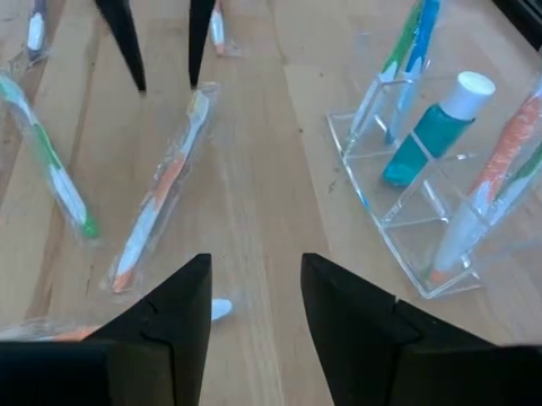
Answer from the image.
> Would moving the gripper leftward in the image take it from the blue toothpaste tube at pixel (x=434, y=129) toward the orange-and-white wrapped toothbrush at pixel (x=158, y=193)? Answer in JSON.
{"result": "yes"}
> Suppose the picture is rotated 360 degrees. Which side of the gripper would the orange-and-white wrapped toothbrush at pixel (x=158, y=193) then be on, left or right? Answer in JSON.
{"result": "left"}
